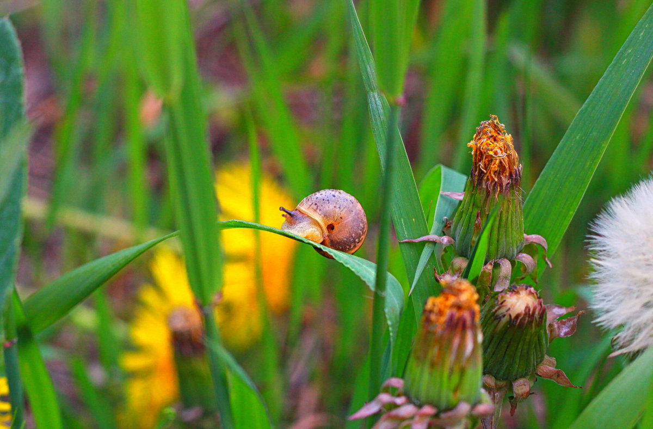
The segment joining the narrow green leaf @ 351,264 and the dandelion bud @ 491,195 has a length of 2.1 cm.
From where the picture was taken, the dandelion bud @ 491,195 is about 11.9 cm away.
From the viewpoint of this photo, the narrow green leaf @ 351,264 is 11.9 cm away.
The distance between the camera and the spot at pixel 440,353 comes out to 10.0 cm.
The spot at pixel 93,276 is at a depth of 12.4 cm.
Measured from the camera, the spot at pixel 450,333 is 10.0 cm away.
In this image, the depth of the spot at pixel 6,51 is roughly 12.6 cm.
